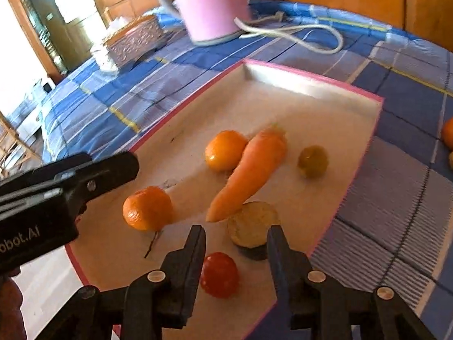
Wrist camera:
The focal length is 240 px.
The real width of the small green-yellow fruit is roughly 1.0 inches.
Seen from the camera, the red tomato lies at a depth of 5.4 inches.
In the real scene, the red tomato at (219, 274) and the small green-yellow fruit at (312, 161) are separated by 4.4 inches, point to point.
